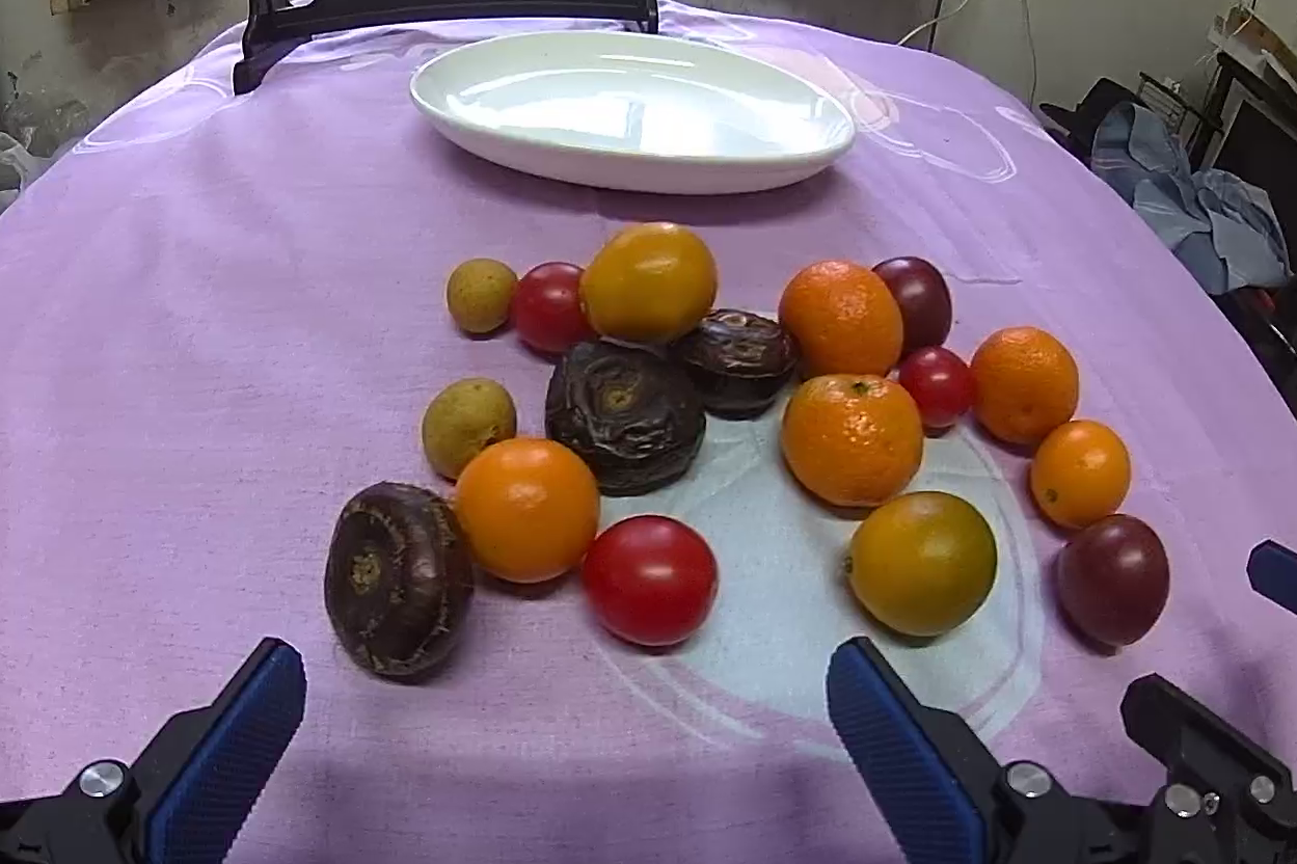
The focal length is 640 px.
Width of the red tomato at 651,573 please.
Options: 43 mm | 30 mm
30 mm
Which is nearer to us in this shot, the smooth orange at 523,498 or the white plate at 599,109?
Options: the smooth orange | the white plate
the smooth orange
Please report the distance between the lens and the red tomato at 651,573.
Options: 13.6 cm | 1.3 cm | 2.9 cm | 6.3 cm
13.6 cm
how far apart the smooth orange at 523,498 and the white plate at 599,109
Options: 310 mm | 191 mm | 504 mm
310 mm
